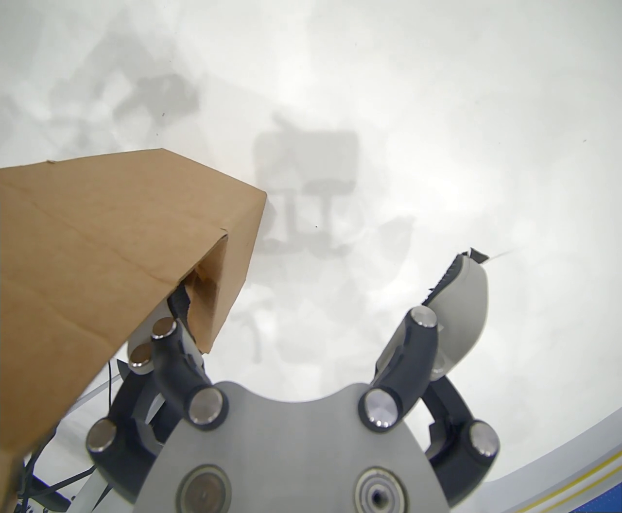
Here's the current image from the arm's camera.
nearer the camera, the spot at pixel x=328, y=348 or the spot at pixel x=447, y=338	the spot at pixel x=447, y=338
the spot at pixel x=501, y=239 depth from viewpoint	167 mm
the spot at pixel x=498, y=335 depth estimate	207 mm
